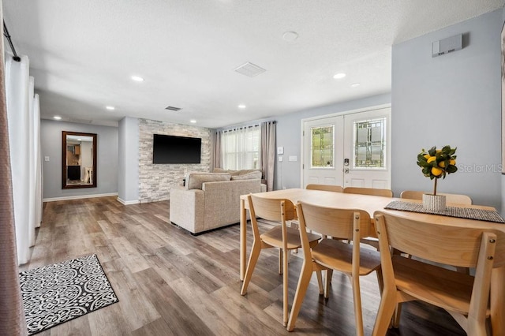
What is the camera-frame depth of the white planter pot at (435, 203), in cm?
134.3
